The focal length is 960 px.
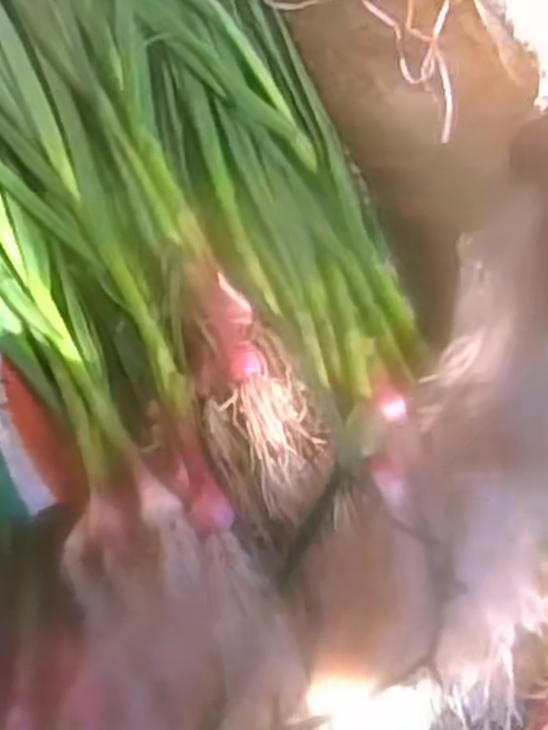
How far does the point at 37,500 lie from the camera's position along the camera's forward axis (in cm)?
39.9

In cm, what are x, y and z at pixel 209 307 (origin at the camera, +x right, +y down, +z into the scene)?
(-2.8, -2.4, 40.6)

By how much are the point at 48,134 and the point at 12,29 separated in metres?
0.069

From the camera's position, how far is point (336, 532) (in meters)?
0.375

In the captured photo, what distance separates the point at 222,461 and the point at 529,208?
168 millimetres

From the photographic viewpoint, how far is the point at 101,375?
42.5 cm

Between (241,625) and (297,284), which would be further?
(297,284)

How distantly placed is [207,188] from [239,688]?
21.8 centimetres

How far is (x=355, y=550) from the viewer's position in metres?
0.372

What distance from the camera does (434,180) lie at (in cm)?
45.0

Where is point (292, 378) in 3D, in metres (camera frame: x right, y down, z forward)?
(0.007, 0.006, 0.386)

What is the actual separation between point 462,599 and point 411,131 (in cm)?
22.2

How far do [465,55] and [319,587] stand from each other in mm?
257

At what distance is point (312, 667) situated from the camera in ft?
1.295

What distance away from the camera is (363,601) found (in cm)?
37.7

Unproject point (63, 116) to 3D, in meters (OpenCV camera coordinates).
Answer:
(-0.098, -0.115, 0.445)

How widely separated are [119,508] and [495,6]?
0.896ft

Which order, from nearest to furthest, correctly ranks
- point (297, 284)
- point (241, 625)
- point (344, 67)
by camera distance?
point (241, 625) → point (297, 284) → point (344, 67)

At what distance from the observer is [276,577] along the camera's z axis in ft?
1.263

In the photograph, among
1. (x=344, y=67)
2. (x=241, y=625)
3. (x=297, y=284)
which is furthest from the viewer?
(x=344, y=67)

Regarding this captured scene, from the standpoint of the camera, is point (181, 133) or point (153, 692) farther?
point (181, 133)

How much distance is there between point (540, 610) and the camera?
443mm
